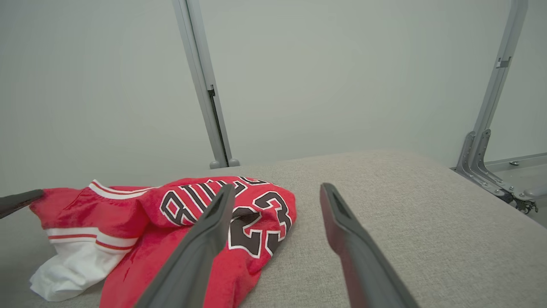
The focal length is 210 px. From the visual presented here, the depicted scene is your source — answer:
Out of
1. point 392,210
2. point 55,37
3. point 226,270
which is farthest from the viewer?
point 55,37

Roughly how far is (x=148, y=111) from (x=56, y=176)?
1.606 ft

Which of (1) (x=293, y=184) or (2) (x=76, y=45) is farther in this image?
(2) (x=76, y=45)

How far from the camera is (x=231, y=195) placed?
101mm

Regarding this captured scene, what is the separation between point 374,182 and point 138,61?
74.3cm

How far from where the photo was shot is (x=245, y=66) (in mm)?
672

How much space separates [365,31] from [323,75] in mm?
177

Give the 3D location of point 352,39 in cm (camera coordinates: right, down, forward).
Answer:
(25.2, -41.4, 65.7)

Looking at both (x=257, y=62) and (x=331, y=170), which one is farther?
(x=257, y=62)

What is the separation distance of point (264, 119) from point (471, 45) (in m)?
0.76

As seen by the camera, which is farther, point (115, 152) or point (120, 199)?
point (115, 152)

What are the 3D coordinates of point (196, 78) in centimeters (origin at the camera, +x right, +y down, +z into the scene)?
(-24.9, -29.7, 67.6)

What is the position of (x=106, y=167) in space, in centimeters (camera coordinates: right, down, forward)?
(-64.0, -1.1, 79.2)

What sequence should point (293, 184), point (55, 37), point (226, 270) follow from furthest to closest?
point (55, 37) → point (293, 184) → point (226, 270)

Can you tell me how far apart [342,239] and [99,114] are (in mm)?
905

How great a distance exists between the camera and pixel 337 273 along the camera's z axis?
0.21m

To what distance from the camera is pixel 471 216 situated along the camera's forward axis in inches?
10.47

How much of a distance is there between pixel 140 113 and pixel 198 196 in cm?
63.8

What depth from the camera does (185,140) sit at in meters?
0.77

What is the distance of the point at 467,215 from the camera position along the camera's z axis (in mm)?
268

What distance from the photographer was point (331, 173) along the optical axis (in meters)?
0.39

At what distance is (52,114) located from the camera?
2.249 ft

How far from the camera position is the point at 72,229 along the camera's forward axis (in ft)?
0.73
